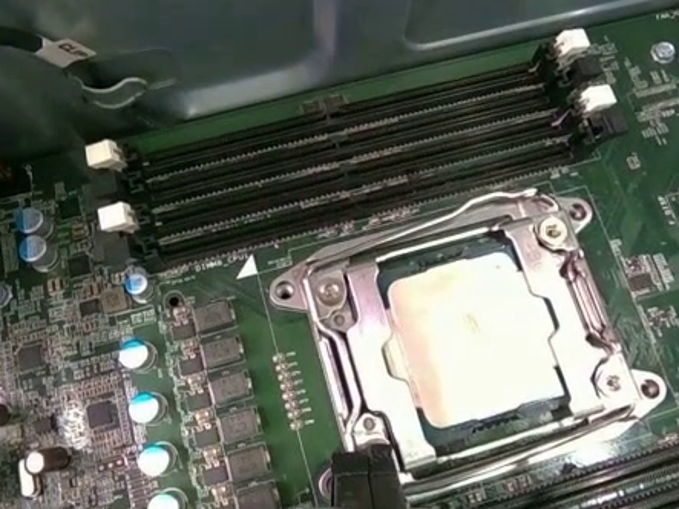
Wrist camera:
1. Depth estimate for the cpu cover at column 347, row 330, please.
17.4 cm
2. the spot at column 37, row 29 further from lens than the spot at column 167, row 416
no
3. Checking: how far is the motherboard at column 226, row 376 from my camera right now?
16.6 cm
